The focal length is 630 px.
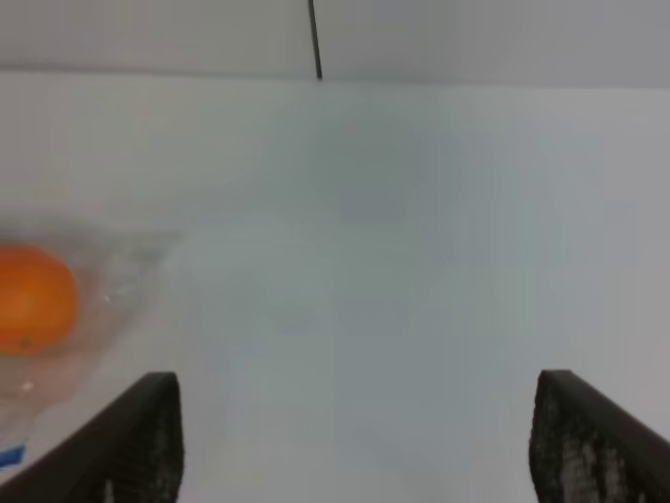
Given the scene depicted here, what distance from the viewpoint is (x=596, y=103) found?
576 millimetres

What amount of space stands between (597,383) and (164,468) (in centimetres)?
40.4

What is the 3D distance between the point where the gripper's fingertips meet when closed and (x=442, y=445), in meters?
0.334

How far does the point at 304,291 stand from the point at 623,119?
1.066 ft

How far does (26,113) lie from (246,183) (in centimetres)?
23.2

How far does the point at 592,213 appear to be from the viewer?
0.518 meters

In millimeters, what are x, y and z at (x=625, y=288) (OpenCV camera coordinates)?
(222, 25, 483)

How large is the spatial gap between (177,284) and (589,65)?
404 mm

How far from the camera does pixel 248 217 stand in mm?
533

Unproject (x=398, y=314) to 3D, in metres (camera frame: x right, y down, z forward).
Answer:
(0.050, 0.045, 0.481)

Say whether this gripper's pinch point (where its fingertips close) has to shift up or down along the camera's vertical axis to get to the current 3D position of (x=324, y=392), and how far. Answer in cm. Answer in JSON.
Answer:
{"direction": "down", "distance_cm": 6.8}

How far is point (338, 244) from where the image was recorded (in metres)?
0.515

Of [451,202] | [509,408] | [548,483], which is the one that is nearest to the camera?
[548,483]

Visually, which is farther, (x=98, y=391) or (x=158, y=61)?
(x=158, y=61)

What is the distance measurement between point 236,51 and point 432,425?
367 mm

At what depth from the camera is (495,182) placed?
0.537 meters

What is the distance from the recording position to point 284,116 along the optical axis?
0.587 meters

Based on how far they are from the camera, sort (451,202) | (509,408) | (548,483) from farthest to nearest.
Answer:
1. (451,202)
2. (509,408)
3. (548,483)

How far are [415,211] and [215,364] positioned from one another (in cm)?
20.4

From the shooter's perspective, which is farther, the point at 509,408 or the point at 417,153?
the point at 417,153

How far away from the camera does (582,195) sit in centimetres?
52.7

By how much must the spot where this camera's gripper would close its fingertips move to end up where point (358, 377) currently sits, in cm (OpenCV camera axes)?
(1.4, 5.8, 33.8)

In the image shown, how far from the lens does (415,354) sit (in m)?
0.464

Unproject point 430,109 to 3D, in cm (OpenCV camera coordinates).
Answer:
(9.0, -13.4, 58.3)

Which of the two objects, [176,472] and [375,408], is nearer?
[176,472]

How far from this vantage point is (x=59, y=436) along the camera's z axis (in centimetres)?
44.8

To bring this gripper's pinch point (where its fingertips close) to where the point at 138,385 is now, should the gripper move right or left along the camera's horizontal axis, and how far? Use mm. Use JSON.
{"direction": "left", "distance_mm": 38}
